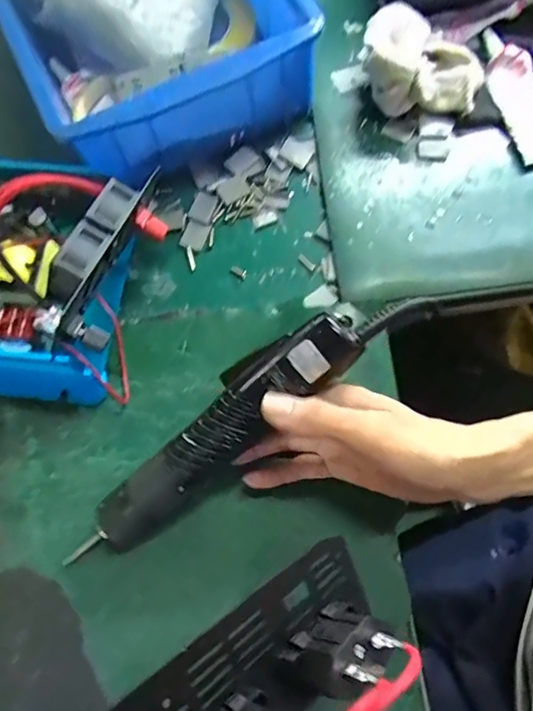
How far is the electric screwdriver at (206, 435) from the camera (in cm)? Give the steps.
Opposite edges: (66, 565), (344, 319)
True size across the view ≈ 23.5 cm
Size in the image = √((344 - 66)² + (565 - 319)²) = 371 px
Focal length ≈ 510 px
Distance from the camera = focal length · true size / size in the image = 510 · 23.5 / 371 = 32.3 cm
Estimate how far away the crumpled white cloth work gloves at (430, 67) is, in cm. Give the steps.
Opposite edges: (364, 67), (483, 67)
True size across the view ≈ 9.2 cm
Size in the image = 483 - 364 = 119 px
Distance from the camera = focal length · true size / size in the image = 510 · 9.2 / 119 = 39.4 cm
